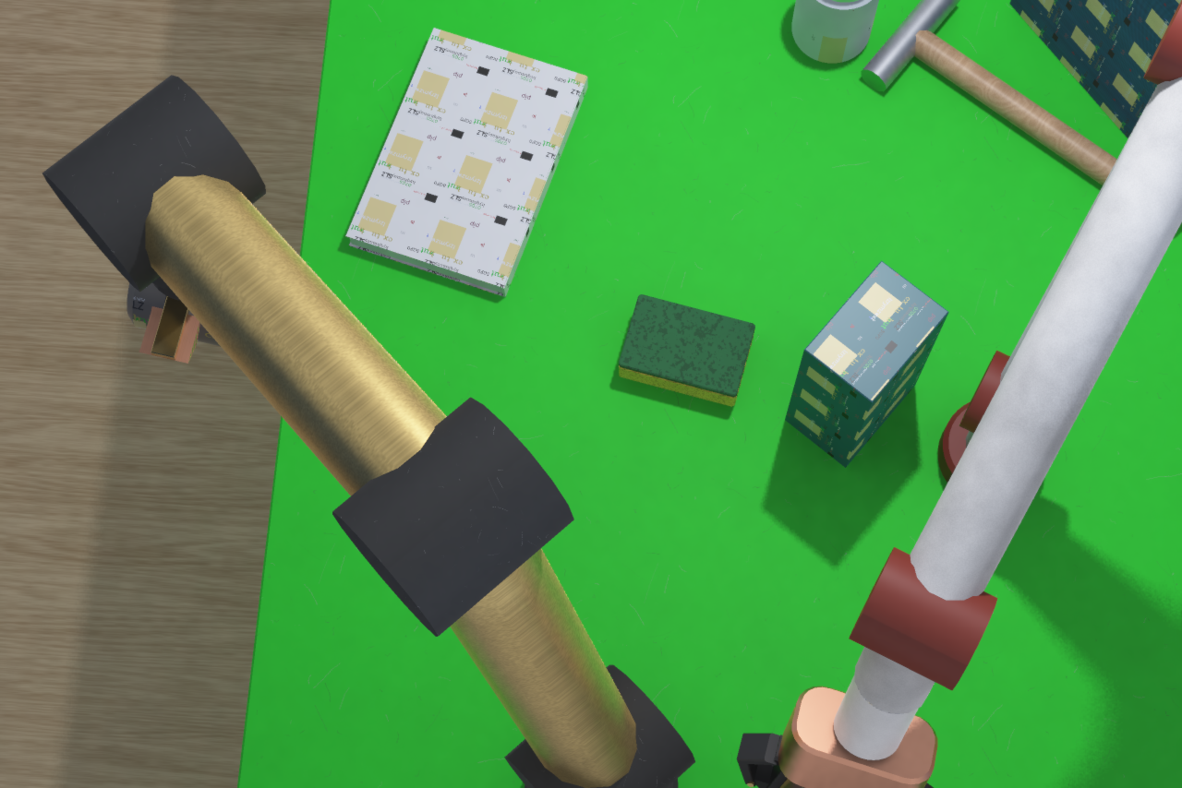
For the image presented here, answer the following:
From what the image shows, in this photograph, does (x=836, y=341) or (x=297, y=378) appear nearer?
(x=297, y=378)

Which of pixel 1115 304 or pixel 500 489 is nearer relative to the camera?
pixel 500 489

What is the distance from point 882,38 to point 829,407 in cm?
39.4

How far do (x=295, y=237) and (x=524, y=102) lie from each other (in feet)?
2.720

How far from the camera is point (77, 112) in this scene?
253.0 cm

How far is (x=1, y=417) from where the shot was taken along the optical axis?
2.405 metres

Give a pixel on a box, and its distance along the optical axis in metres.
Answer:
(863, 363), 1.466 metres

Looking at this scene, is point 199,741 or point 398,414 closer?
point 398,414

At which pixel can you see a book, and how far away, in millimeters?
(468, 161), 1690 millimeters

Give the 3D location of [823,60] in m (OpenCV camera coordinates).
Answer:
(0.202, -0.291, 1.730)

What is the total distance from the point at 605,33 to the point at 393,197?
0.245 m

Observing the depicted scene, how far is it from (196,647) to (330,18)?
2.856 feet

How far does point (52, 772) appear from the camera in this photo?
2.273m

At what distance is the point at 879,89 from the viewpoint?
5.659ft

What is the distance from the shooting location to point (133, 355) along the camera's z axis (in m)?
2.428

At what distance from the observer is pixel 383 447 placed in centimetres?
106.7

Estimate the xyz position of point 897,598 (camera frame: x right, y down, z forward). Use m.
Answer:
(0.183, 0.123, 1.190)

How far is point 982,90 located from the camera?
1.705m

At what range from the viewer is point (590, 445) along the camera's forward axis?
163.4 centimetres
